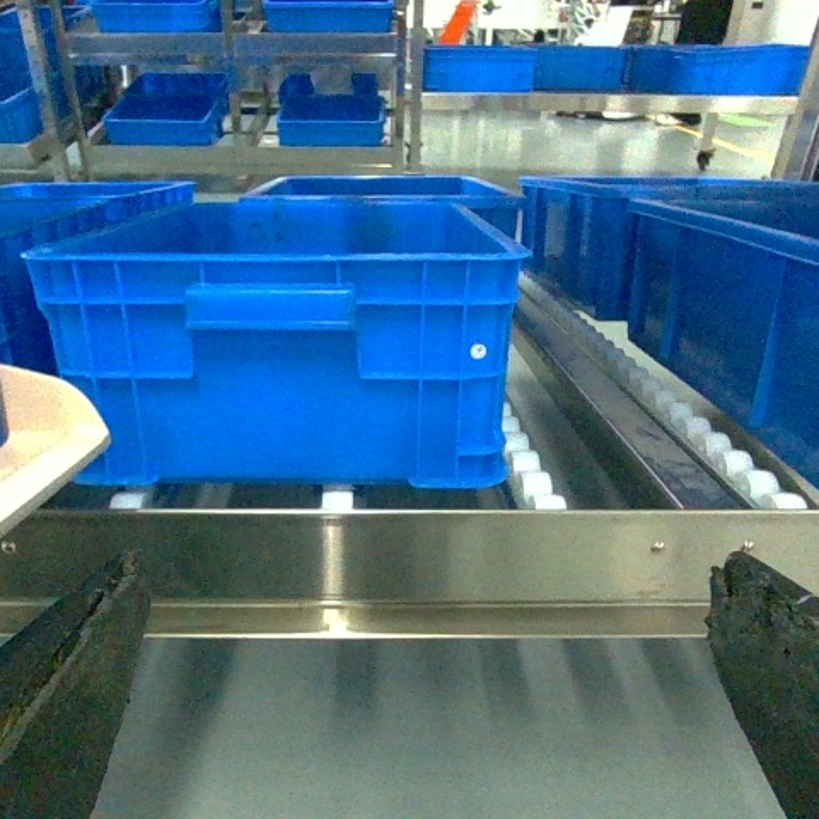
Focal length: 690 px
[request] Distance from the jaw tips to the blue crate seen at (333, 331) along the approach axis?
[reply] 13.0 inches
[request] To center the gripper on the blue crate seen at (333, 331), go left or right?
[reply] left
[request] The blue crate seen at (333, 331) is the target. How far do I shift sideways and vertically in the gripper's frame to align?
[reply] left 1.3 inches / down 3.9 inches
